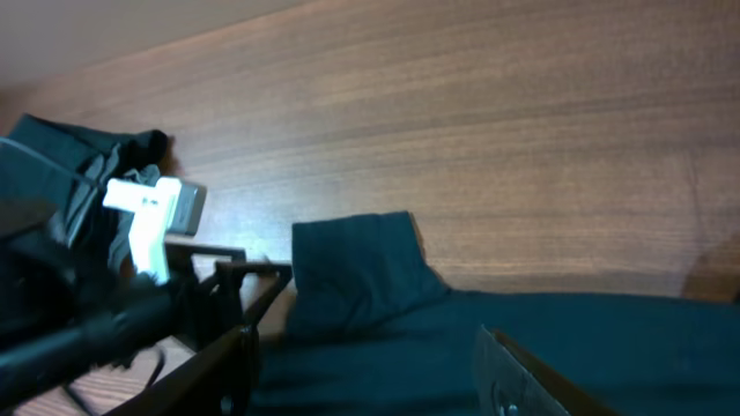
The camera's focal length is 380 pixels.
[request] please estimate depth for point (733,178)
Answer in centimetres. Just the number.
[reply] 29.0
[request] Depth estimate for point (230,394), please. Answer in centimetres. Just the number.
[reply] 8.1
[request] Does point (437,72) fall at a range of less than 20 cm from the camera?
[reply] no
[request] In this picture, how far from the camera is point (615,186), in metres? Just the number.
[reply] 0.316
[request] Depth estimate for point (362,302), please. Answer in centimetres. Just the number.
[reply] 35.5
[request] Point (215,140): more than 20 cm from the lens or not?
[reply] yes
